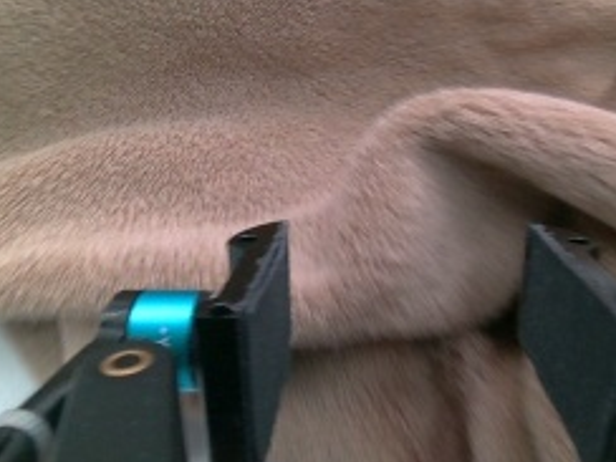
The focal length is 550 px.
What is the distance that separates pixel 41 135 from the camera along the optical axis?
18.9 centimetres

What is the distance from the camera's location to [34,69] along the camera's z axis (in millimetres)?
186

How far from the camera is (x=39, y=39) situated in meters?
0.184

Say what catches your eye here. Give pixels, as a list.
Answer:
- towel [412,190]

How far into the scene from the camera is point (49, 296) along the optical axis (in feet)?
0.496

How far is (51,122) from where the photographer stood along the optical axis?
0.189m

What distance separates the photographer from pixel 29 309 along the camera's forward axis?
15.4 cm
